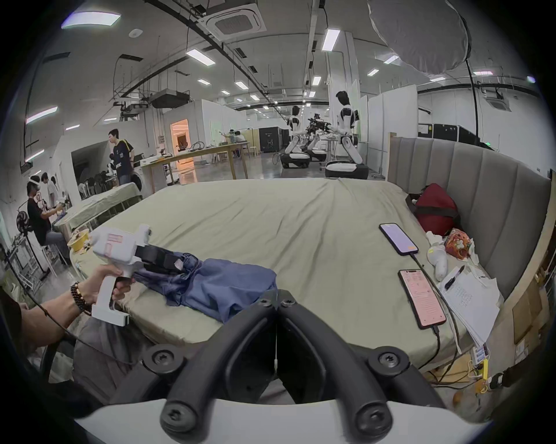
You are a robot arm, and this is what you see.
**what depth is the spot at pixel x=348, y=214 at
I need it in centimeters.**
59.9

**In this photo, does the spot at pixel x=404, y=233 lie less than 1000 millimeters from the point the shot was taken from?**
yes

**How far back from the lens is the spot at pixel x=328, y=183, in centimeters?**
101.5

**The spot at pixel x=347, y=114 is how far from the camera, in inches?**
75.2

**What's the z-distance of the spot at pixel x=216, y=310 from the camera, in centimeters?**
26.5

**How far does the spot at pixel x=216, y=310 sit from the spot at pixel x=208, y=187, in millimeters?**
1055

